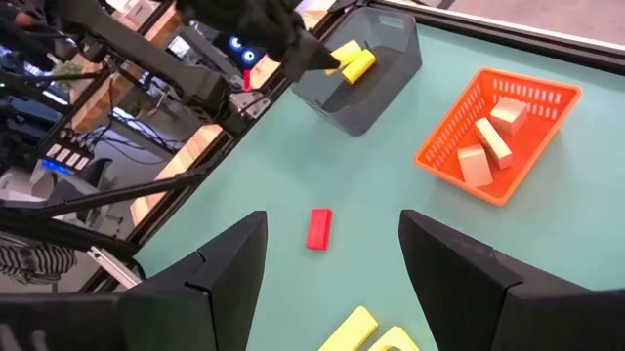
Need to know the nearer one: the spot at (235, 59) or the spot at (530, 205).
The closer one is the spot at (530, 205).
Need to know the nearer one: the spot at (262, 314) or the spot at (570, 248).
The closer one is the spot at (570, 248).
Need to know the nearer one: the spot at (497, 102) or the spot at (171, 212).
The closer one is the spot at (497, 102).
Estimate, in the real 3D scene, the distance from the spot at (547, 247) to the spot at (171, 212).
It's about 26.4 in.
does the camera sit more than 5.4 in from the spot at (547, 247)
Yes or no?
Yes.
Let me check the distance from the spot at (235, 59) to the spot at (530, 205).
Around 82.5 in.
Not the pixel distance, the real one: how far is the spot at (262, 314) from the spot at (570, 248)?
The distance is about 15.4 in.
